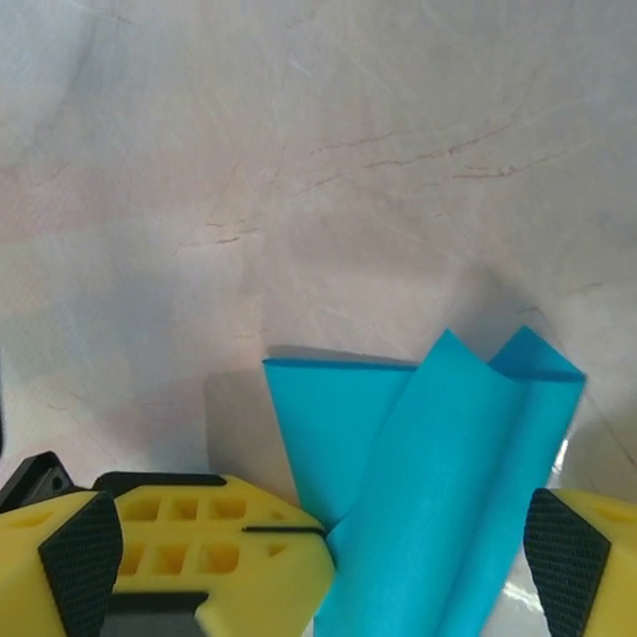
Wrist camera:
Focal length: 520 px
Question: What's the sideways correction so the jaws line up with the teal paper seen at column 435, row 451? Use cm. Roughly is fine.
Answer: right 2

